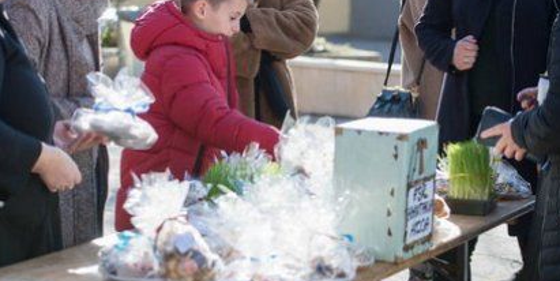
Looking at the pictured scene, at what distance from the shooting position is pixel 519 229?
537cm

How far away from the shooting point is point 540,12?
17.9 feet

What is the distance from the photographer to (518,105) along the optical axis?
18.1ft

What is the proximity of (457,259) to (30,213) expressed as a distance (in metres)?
1.55

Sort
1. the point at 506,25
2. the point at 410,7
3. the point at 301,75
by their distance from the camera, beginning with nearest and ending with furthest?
the point at 506,25
the point at 410,7
the point at 301,75

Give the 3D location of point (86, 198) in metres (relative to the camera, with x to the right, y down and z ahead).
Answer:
(-0.59, 0.18, 4.52)

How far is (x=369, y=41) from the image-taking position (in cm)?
2769

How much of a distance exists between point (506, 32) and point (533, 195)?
728mm

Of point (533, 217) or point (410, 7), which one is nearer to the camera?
point (533, 217)

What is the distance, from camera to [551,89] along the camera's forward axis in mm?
4216

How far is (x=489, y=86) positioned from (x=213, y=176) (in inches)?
73.6

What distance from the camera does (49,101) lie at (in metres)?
4.08

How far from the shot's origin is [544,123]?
4257 millimetres

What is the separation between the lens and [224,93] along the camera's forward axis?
15.8 ft

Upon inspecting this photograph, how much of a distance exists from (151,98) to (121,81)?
104mm

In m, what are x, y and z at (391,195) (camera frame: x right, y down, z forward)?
(0.28, 0.14, 3.74)

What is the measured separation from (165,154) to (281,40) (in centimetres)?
134

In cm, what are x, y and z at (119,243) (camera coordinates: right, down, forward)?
(-39, 25, 358)

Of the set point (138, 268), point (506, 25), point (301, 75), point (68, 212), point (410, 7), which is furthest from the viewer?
point (301, 75)

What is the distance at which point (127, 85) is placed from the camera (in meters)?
3.89

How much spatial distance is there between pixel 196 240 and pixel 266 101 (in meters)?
2.67

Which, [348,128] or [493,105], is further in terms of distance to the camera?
[493,105]

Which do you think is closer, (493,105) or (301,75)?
(493,105)
